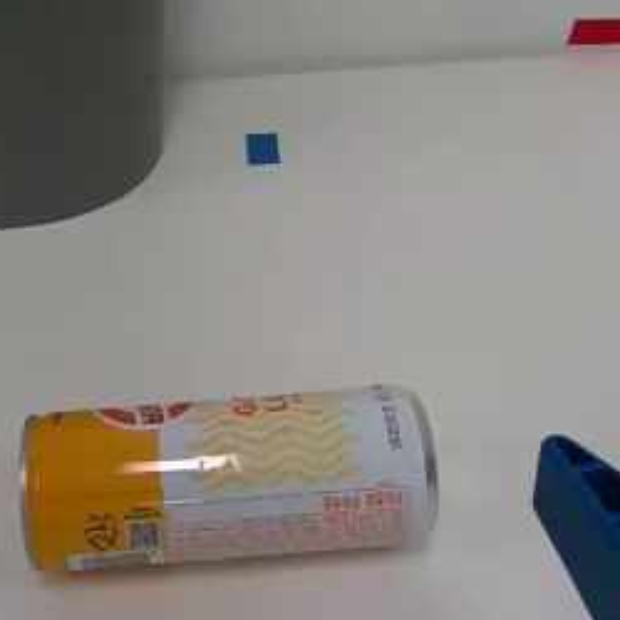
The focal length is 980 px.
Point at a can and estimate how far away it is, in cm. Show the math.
Position in the image: (229, 479)
Edges: (23, 497), (436, 463)
Size in pixels = √((436 - 23)² + (497 - 463)²) = 414 px
Physical size ≈ 13.2 cm
Depth = focal length · physical size / size in pixels = 980 · 13.2 / 414 = 31.2 cm
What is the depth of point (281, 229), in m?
0.51
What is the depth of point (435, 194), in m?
0.53
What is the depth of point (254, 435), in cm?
31.7
